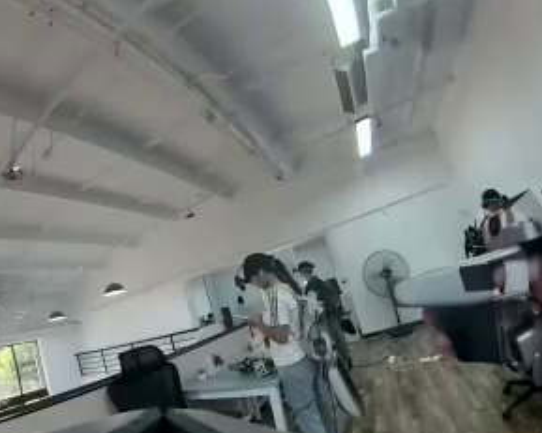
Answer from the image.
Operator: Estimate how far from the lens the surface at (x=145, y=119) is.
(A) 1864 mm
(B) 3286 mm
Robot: (B)
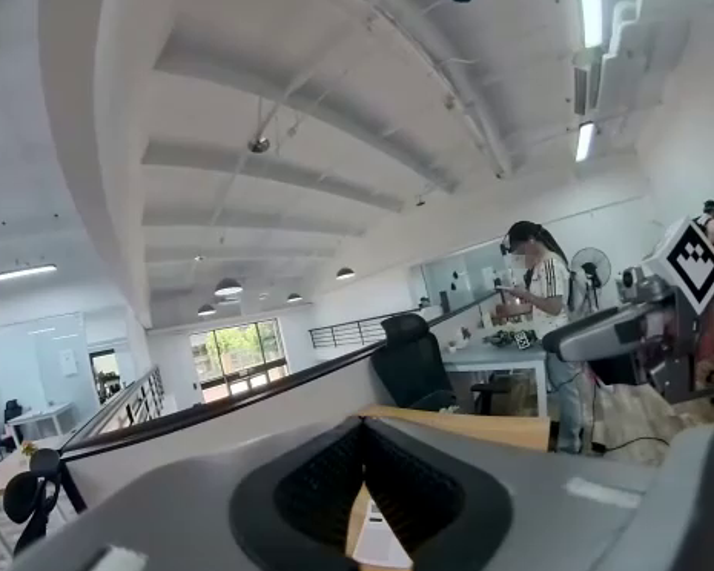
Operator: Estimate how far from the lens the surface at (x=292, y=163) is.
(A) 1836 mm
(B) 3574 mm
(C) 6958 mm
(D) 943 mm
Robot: (B)
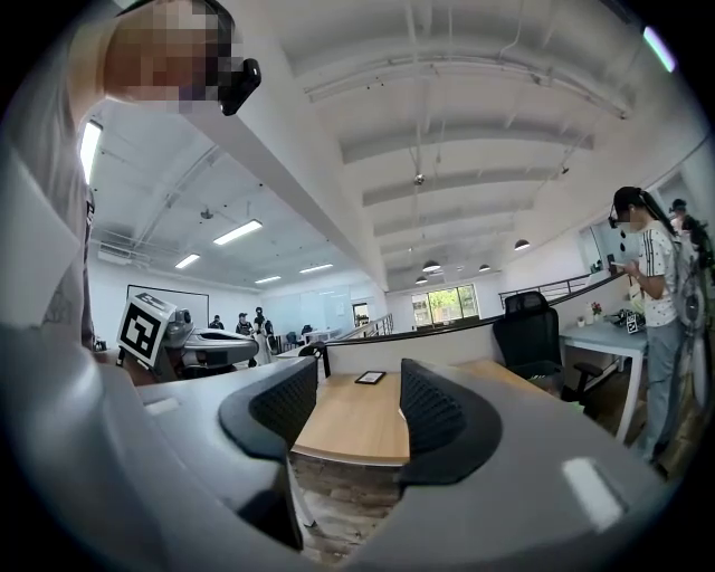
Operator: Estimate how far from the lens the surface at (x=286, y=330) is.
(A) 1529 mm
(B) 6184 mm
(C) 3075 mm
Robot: (B)
